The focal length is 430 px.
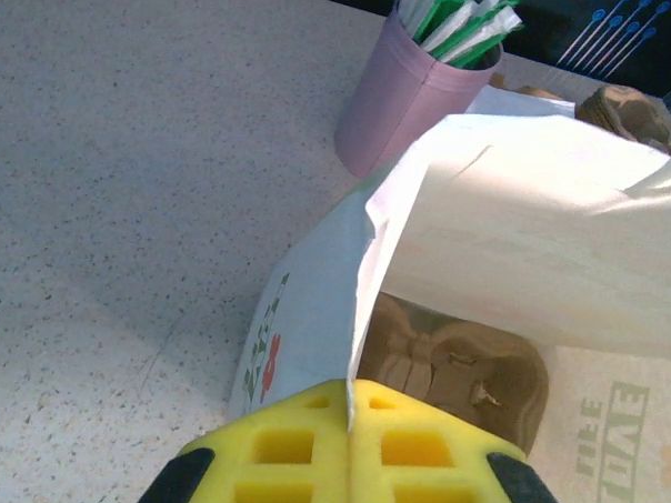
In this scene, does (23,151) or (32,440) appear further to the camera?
(23,151)

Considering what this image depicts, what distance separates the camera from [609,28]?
0.686 m

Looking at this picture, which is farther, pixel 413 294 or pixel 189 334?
pixel 189 334

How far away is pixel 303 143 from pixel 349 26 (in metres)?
0.241

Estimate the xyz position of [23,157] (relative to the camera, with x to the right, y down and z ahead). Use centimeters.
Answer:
(-25.4, -7.7, 35.3)

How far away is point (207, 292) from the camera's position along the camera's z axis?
34.6cm

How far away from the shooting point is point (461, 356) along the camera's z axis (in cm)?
33.2

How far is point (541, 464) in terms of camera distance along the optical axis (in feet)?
0.919

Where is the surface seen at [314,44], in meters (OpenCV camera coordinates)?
(-0.026, -0.261, 0.542)

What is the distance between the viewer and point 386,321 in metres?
0.328

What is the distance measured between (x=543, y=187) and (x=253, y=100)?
40.1cm

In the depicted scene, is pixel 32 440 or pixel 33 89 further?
pixel 33 89

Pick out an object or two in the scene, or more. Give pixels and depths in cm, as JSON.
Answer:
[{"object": "white printed paper bag", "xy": [521, 237], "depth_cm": 15.8}, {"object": "brown moulded pulp tray", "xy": [454, 370], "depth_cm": 33.5}]

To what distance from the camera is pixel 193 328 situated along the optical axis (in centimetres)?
33.0

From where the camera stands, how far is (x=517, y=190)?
12.1 centimetres

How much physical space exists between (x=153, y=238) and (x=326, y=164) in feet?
0.610

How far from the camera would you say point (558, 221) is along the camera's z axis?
0.138 meters

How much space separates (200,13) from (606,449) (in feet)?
1.854
